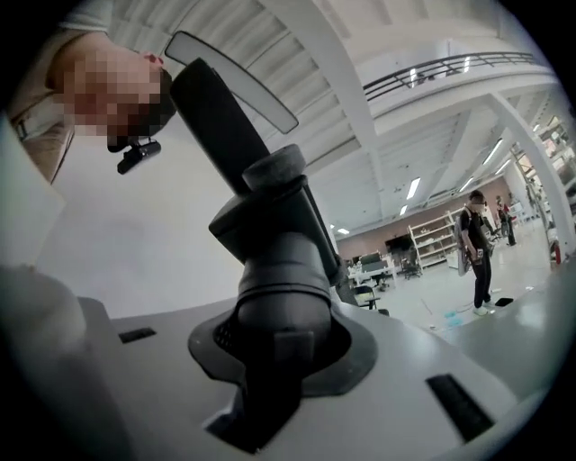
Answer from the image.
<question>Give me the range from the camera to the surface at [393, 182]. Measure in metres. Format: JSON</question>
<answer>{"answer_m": 2.87}</answer>
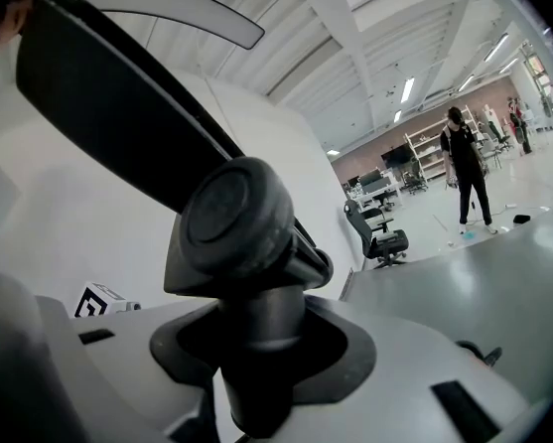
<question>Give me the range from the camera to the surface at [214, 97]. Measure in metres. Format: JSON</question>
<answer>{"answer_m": 0.98}</answer>
